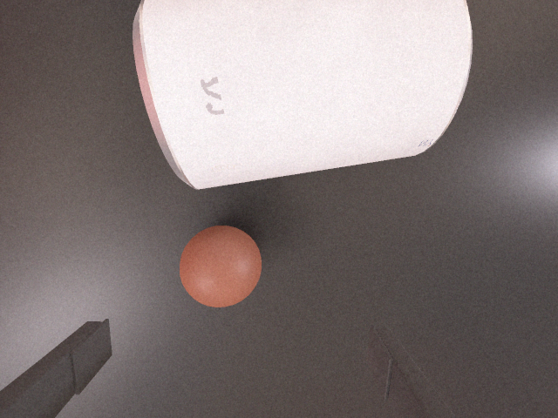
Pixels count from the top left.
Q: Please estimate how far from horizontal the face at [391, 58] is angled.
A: Roughly 9°
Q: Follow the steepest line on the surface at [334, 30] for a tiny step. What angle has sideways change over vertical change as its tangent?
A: Roughly 79°
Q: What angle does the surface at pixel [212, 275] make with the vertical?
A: Roughly 81°
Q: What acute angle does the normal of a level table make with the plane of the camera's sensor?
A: Roughly 80°
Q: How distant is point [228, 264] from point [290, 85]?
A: Roughly 80 mm
